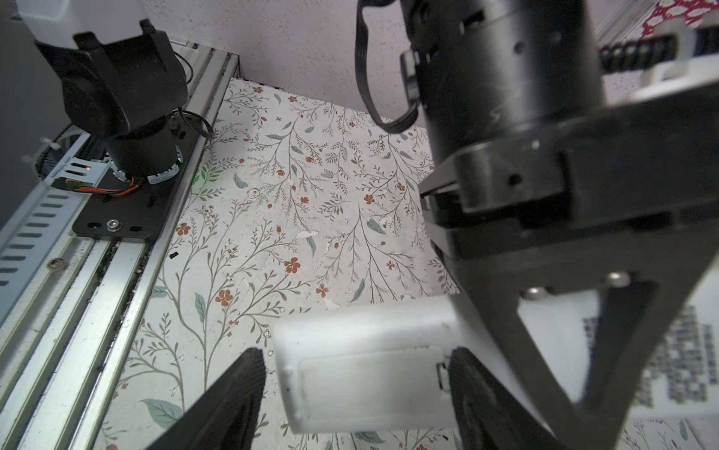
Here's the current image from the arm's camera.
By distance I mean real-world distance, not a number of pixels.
the spot at (515, 20) distance from the spot at (73, 240) - 37.4 cm.
the spot at (342, 237) camera depth - 35.0 cm.
lens-to-spot at (209, 338) distance - 23.8 cm.
line length the spot at (342, 237) to the spot at (369, 351) - 25.3 cm.
the spot at (515, 20) camera distance - 7.1 cm.
Euclidean distance the spot at (619, 248) to the spot at (138, 29) - 34.0 cm.
range to the spot at (619, 248) - 6.6 cm.
viewer distance to the spot at (138, 29) - 21.7 cm.
